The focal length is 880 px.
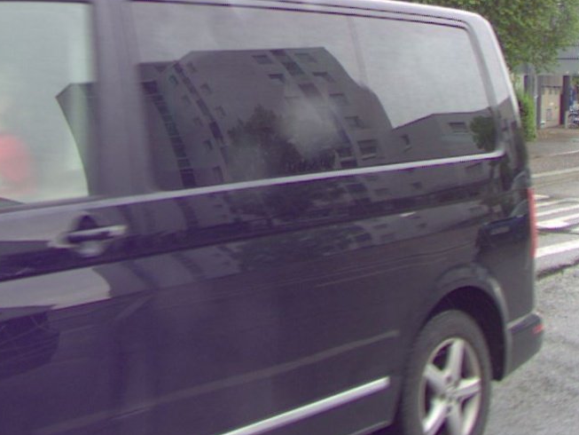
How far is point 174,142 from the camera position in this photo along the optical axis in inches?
107

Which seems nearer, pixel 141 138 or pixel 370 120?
pixel 141 138

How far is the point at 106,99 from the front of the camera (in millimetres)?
2548

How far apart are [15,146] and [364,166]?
141 centimetres

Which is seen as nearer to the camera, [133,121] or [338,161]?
[133,121]

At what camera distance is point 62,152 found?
109 inches

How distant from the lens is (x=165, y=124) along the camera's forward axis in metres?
2.66

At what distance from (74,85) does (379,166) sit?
4.27 feet

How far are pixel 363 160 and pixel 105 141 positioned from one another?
125 centimetres

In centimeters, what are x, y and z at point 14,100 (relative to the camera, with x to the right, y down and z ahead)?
(-87, -35, 269)

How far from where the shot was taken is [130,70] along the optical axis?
2.63 metres

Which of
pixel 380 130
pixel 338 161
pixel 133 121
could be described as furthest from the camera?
pixel 380 130

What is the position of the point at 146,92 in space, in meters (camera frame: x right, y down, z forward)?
(-0.42, -0.35, 2.59)

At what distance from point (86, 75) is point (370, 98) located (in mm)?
1306

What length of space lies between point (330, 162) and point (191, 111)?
751 mm

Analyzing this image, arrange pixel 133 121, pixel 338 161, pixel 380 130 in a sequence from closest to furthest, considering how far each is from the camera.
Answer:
pixel 133 121 → pixel 338 161 → pixel 380 130

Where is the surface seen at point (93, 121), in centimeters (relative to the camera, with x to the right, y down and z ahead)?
(-58, -27, 257)

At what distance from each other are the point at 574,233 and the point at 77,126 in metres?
9.13

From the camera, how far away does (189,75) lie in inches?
101

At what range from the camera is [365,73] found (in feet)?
11.2

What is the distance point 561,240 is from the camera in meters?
10.3

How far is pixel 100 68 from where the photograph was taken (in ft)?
8.35

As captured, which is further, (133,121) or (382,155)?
(382,155)
